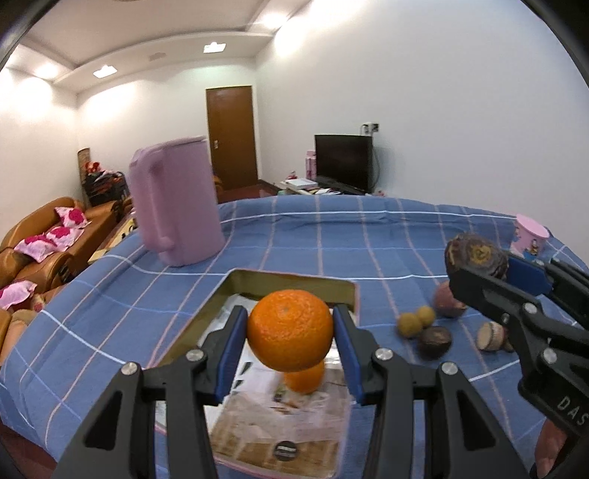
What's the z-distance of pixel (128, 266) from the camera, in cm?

Roughly 33.1 cm.

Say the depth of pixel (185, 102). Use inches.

It's about 127.7 in away.

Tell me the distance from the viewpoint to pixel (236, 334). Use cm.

Estimated at 9.1 cm.

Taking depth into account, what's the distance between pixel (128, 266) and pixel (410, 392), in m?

My estimate is 0.437 m.

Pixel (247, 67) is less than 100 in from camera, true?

No.

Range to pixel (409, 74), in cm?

Maybe 108.7 cm.

